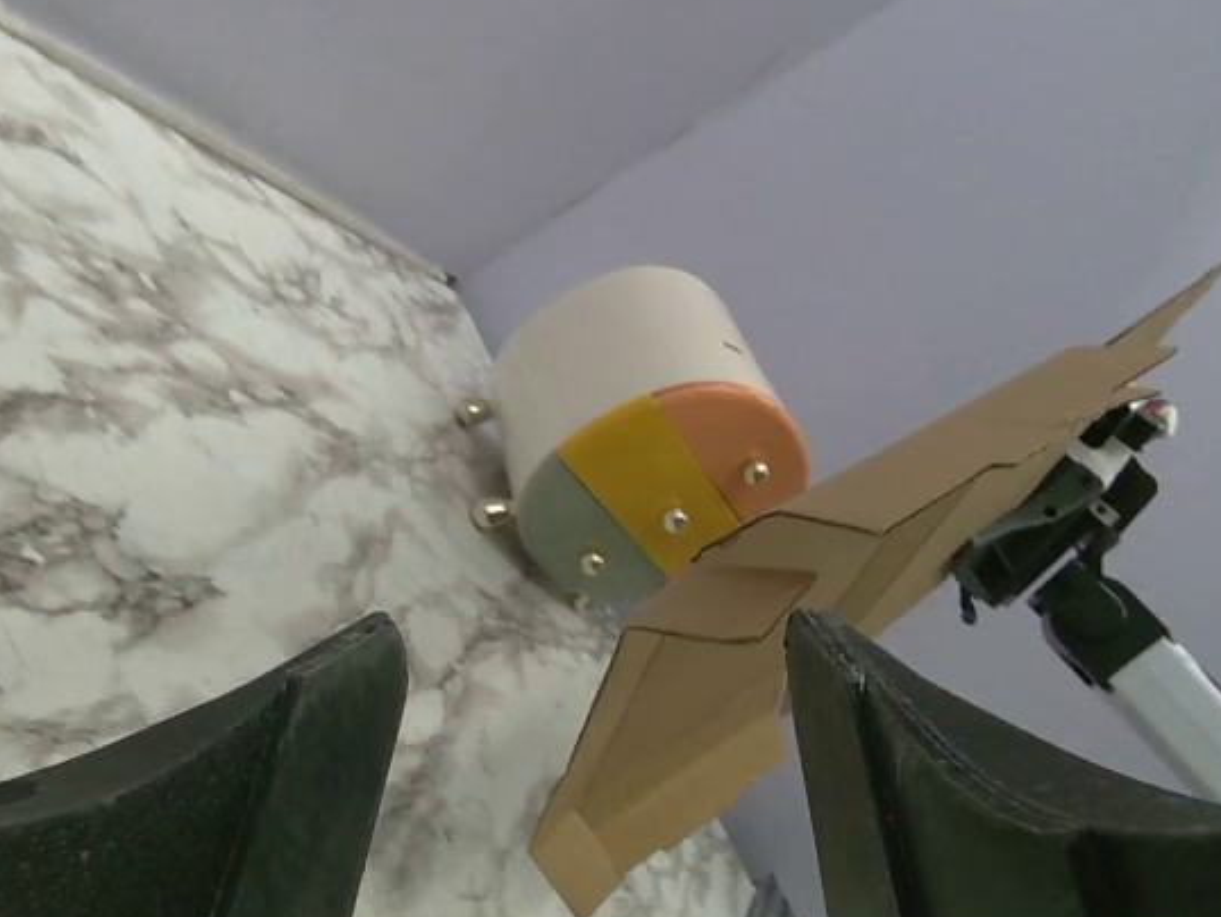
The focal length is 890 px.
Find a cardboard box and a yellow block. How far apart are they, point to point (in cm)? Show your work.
Cardboard box: pixel (904, 498), depth ≈ 22.6 cm
Yellow block: pixel (632, 457), depth ≈ 66.5 cm
Difference in the image plane ≈ 8.3 cm
Depth difference = 66.5 - 22.6 = 43.9 cm
Straight-line distance = √(difference in the image plane² + depth difference²) = √(8.3² + 43.9²) = 44.7 cm
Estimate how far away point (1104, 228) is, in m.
0.85
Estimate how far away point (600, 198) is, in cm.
98.9
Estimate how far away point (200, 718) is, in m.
0.10
